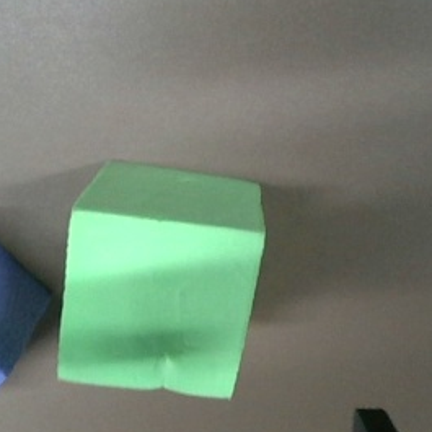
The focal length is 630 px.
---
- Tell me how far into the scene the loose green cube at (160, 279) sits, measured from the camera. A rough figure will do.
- It's about 197 millimeters away.
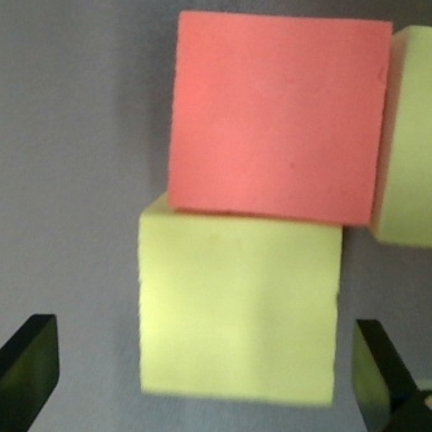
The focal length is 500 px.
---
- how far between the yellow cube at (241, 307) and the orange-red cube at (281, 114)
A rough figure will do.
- ~61 millimeters
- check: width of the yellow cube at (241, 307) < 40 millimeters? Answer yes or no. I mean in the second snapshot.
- No.
